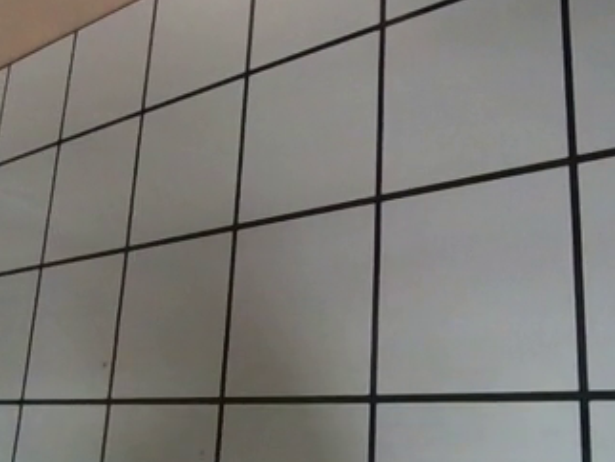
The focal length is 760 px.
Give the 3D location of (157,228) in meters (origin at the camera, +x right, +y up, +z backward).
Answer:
(-0.097, 0.002, -0.491)

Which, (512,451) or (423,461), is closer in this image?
(512,451)

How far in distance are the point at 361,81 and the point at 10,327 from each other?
33.8 cm

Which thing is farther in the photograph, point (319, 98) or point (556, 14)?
point (319, 98)

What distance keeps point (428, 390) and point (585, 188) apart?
11.2cm

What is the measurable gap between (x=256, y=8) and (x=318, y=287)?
197 mm

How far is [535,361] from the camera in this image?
0.311m

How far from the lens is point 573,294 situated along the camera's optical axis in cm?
30.8

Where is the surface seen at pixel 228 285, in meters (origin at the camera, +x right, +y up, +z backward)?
(-0.046, -0.031, -0.436)

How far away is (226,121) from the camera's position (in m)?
0.474

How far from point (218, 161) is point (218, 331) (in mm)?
108

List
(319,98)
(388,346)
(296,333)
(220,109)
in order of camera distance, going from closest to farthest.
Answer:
(388,346) → (296,333) → (319,98) → (220,109)

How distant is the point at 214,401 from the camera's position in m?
0.419

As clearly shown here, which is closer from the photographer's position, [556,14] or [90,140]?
[556,14]

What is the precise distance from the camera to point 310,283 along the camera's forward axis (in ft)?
1.303

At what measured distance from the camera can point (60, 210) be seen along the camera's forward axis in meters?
0.569

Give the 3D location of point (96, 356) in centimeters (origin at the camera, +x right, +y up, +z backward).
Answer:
(-13.9, -8.2, -49.5)

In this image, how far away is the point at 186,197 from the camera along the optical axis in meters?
0.481

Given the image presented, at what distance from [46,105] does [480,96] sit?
0.396 metres

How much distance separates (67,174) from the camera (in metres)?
0.575

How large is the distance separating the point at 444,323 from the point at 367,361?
0.044 metres

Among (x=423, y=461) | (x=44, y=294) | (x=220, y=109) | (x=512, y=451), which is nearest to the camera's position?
(x=512, y=451)

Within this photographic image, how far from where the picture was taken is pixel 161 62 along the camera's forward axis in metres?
0.536
